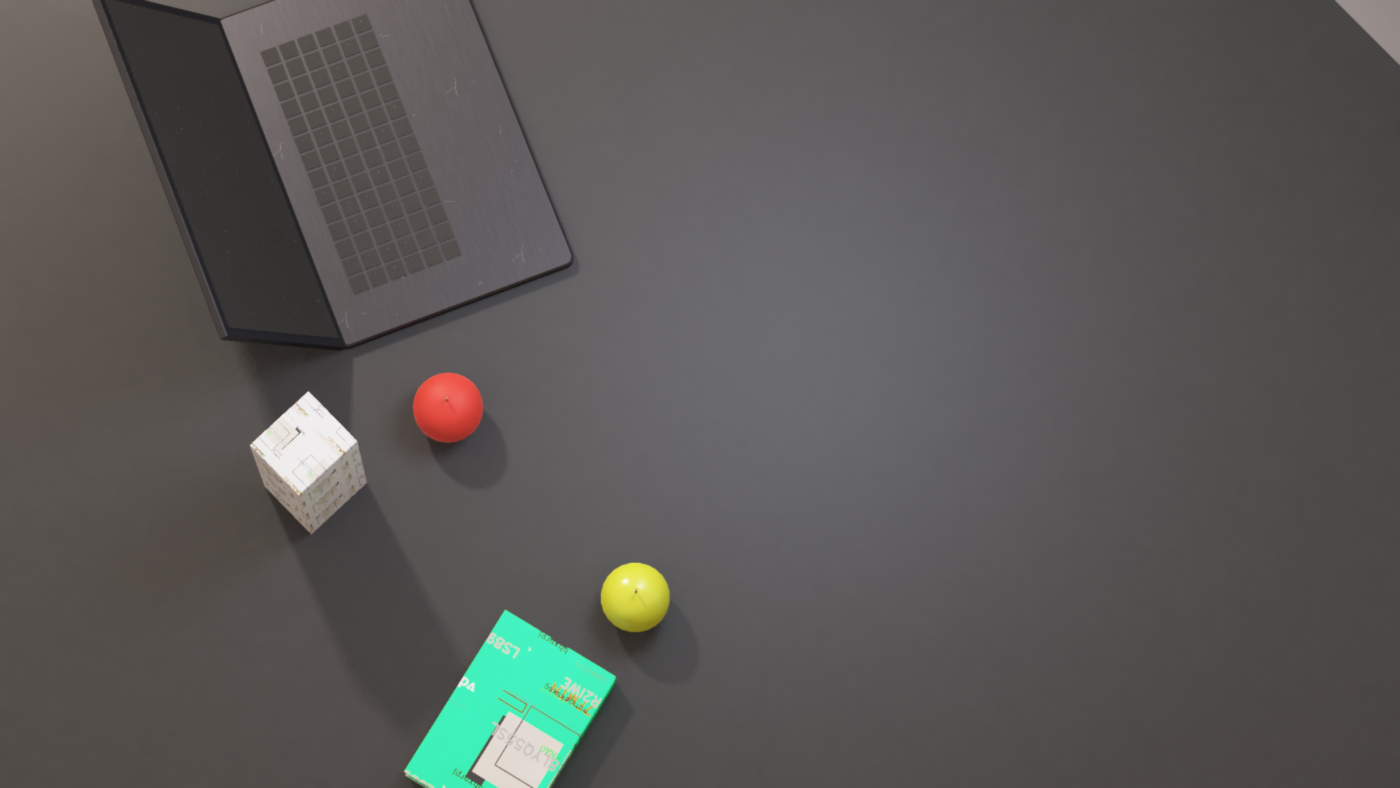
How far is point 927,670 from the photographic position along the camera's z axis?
354.5cm

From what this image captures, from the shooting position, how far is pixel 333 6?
366.3cm

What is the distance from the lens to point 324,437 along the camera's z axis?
338.9cm

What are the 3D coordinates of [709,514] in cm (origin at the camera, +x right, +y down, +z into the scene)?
(0.9, 11.6, 357.2)

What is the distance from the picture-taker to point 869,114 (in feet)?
12.044

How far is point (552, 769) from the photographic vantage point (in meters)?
3.482

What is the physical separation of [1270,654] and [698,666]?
54.9 cm

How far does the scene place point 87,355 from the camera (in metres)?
3.584

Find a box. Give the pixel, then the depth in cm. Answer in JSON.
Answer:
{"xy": [309, 462], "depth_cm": 338.3}

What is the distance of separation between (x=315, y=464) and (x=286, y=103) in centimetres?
43.5

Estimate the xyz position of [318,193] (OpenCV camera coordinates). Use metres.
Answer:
(-0.371, -0.195, 3.617)

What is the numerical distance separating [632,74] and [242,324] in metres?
0.503

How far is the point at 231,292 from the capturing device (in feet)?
11.243

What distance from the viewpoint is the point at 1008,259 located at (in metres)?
3.642

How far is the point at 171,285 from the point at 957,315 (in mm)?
764
